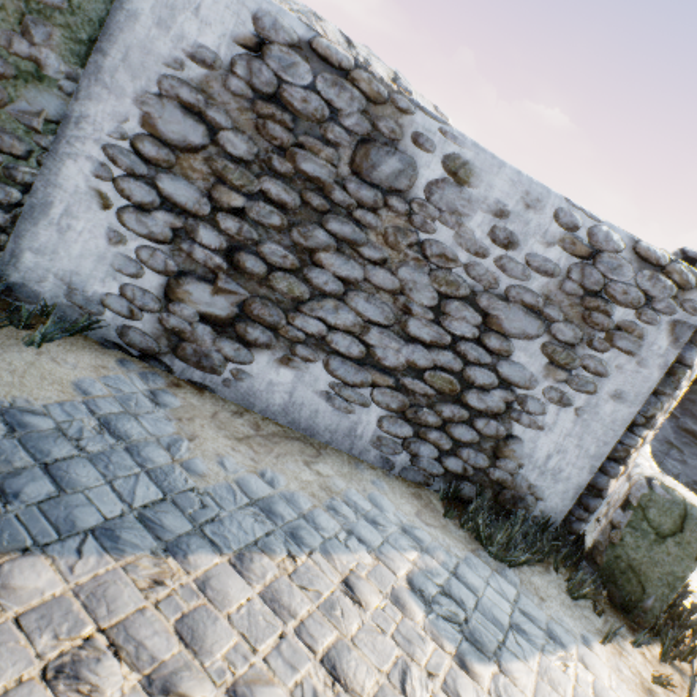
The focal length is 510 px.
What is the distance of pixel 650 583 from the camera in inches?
181

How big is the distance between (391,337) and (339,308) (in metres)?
0.52

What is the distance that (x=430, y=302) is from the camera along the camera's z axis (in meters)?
4.32

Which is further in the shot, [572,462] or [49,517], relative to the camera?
[572,462]

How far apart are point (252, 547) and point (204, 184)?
8.60ft

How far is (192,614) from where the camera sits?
8.51 feet

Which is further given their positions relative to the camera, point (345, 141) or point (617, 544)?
point (617, 544)

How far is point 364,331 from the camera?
172 inches

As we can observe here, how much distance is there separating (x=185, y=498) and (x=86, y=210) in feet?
7.64

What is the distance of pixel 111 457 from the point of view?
322cm

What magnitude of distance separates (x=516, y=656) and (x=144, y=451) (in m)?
2.76

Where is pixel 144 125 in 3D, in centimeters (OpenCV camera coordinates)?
(-152, -169, 375)

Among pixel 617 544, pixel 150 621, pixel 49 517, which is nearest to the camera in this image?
pixel 150 621

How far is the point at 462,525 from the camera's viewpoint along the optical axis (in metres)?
4.60

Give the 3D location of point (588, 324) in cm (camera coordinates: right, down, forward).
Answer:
(219, -23, 445)

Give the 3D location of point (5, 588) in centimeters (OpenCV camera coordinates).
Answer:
(-138, 96, 228)

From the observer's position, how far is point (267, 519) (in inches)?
135

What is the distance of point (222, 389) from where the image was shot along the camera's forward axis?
449 centimetres

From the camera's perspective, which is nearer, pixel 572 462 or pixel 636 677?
pixel 636 677

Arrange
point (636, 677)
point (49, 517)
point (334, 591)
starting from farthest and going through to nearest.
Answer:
point (636, 677) → point (334, 591) → point (49, 517)

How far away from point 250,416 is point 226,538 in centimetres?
145

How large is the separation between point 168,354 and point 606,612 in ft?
14.5

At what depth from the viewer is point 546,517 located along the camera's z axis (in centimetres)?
508
